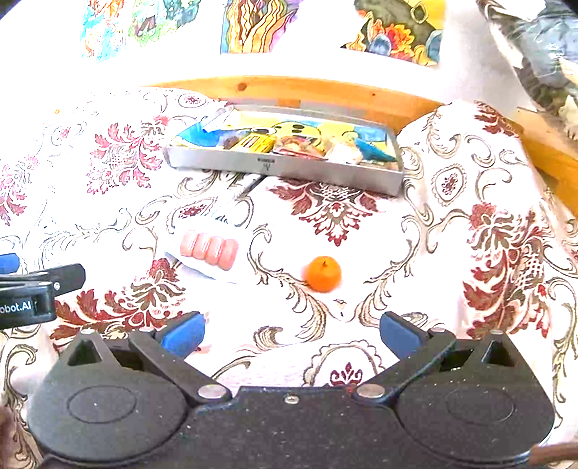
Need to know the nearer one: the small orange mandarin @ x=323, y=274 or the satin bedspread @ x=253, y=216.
the small orange mandarin
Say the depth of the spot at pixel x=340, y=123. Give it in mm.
~525 millimetres
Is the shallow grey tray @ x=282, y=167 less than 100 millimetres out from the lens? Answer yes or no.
no
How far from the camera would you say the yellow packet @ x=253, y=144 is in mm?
~409 millimetres
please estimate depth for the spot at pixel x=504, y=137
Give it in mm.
~288 millimetres
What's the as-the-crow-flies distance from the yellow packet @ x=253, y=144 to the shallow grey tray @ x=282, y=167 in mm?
~97 millimetres
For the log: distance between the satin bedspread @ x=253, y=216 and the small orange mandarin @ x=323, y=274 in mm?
~113 millimetres
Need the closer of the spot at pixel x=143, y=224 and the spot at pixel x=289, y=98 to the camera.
the spot at pixel x=143, y=224
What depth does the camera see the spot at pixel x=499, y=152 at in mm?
~280 millimetres
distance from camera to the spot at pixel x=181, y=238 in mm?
~286 millimetres
